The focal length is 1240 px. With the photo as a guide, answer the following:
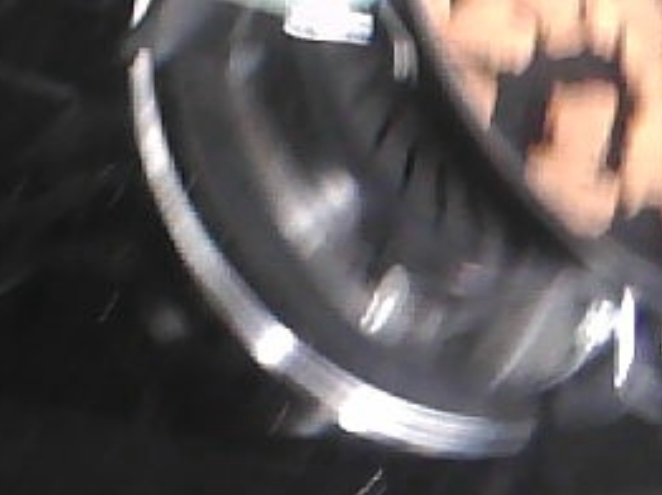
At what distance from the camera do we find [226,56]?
28.6cm

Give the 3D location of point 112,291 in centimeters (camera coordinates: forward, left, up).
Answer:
(28.0, 4.9, -1.0)

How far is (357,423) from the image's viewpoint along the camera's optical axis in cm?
29.9

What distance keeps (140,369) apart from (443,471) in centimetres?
8.3

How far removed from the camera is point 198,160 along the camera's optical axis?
286 millimetres

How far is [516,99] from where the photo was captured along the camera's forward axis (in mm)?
278

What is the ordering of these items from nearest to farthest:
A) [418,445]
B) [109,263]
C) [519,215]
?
[519,215]
[109,263]
[418,445]

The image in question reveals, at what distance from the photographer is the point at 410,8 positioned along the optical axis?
0.234 m

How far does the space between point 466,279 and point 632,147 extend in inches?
1.93

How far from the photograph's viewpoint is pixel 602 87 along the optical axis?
291 millimetres

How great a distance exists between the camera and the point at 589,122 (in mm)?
283

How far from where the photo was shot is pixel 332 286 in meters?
0.295

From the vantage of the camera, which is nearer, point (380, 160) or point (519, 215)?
point (519, 215)

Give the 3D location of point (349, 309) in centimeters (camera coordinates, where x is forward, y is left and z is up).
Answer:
(29.5, -0.4, -1.4)

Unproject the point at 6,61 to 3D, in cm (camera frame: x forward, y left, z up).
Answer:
(28.3, 7.5, 4.3)

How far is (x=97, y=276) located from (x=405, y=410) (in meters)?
0.079

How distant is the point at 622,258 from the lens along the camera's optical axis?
244 mm

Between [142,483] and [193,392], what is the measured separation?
0.023 metres

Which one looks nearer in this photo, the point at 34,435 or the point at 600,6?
the point at 34,435

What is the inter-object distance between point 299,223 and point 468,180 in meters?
0.058

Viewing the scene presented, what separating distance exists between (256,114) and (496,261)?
0.219ft

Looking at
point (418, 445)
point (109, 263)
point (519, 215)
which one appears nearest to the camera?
point (519, 215)
